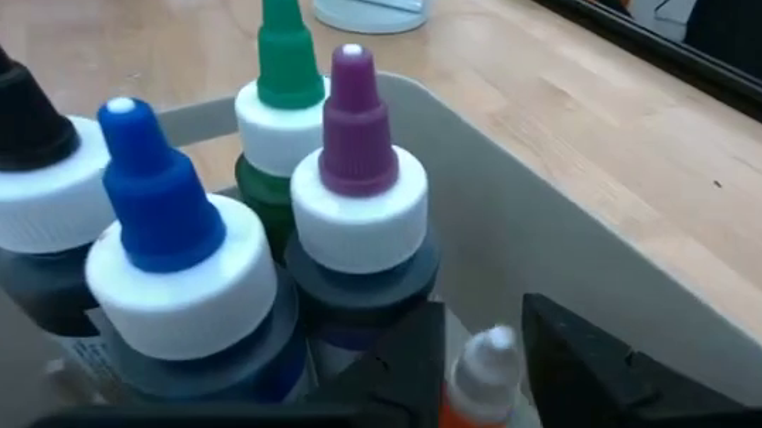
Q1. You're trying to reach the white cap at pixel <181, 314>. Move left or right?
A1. left

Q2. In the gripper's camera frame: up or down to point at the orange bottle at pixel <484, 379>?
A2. down

